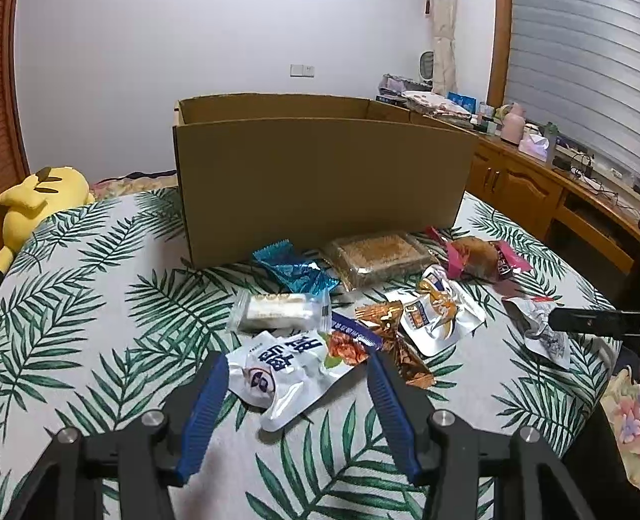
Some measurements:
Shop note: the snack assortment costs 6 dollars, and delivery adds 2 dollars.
The spot at (440, 314) — depth? I need it in cm. 21.7 cm.
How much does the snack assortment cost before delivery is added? The snack assortment costs 6 dollars.
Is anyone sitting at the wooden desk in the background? No, nobody is there.
So how far away from us is the white pouch at (289, 374) in this picture? I need it in cm. 15.5 cm.
When you look at this photo, can you tell me which of the two, the point at (492, 57) or the open cardboard box at (322, 186), is positioned farther away from the camera that took it? The point at (492, 57).
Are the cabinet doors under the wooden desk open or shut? They are shut.
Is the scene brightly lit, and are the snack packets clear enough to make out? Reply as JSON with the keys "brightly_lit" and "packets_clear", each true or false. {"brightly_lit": true, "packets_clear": true}
